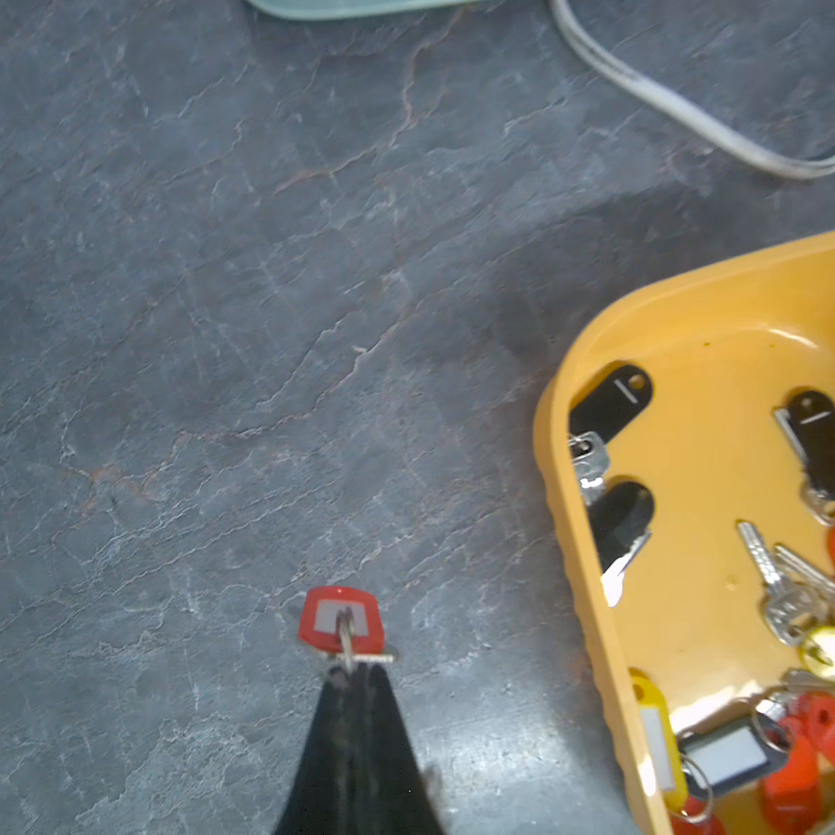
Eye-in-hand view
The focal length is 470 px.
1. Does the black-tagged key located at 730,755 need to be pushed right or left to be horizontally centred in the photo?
left
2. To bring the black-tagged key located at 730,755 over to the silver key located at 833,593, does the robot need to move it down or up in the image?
up
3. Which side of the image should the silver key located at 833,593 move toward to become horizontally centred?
left
